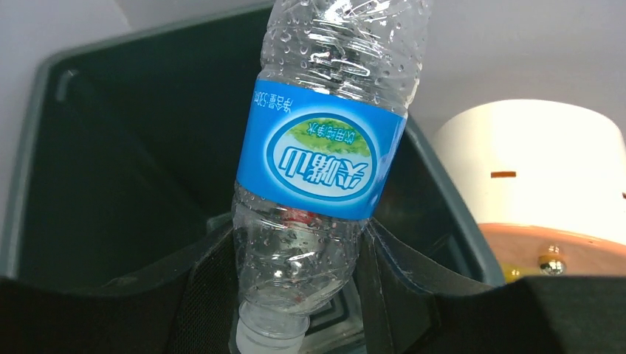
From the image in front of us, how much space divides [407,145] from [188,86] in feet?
0.816

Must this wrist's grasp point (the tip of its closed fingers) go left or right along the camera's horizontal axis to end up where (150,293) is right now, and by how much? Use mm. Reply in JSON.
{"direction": "left", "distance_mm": 25}

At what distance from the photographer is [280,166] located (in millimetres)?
104

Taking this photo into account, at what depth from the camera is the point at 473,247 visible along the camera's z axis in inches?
7.21

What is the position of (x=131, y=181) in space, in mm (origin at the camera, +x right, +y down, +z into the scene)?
(-207, 0, 356)

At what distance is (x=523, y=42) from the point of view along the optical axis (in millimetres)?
366

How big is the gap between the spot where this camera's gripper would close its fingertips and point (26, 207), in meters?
0.193

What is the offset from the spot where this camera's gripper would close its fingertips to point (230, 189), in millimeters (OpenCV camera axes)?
(-130, -4, 369)

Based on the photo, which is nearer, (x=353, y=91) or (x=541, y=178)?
(x=353, y=91)

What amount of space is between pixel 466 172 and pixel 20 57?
429 millimetres

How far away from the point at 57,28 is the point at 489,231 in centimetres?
45.1

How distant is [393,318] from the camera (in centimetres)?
7.9

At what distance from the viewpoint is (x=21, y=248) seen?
0.639ft

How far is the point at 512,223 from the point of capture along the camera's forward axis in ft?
0.954

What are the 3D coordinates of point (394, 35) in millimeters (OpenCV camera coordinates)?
(25, -47, 103)

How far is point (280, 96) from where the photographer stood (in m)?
0.101

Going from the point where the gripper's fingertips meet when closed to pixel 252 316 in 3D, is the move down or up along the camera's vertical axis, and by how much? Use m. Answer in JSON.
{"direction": "down", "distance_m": 0.034}

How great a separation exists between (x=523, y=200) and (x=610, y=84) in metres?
0.251

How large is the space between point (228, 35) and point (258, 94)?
0.819ft

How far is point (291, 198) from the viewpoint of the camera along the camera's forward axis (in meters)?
0.105

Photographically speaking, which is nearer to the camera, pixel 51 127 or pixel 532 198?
pixel 51 127

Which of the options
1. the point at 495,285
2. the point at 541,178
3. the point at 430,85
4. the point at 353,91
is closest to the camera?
the point at 353,91

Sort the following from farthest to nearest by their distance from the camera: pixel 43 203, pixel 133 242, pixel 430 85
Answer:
1. pixel 430 85
2. pixel 133 242
3. pixel 43 203

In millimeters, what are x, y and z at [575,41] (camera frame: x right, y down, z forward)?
(295, -159, 360)

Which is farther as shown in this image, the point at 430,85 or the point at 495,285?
the point at 430,85

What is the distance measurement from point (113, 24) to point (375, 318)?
0.436m

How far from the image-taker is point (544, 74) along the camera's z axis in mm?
400
